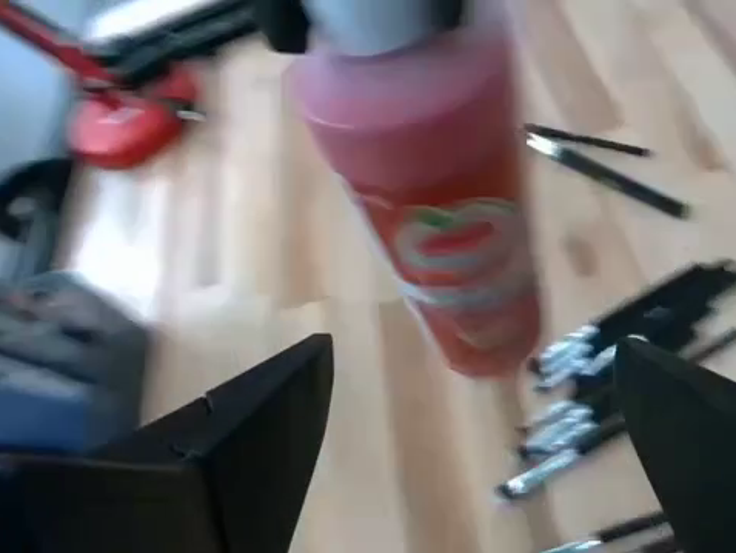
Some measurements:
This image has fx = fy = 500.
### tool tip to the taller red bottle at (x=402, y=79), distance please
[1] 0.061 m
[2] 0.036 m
1

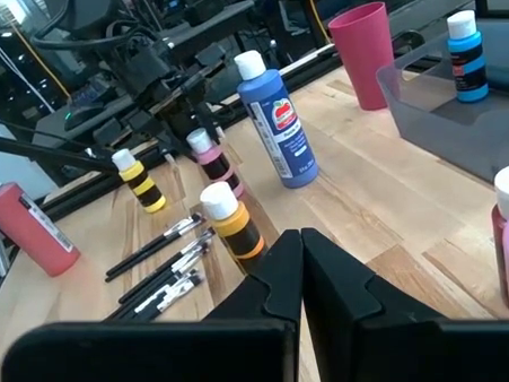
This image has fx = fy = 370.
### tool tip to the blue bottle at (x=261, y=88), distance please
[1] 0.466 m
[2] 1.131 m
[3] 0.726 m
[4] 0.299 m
4

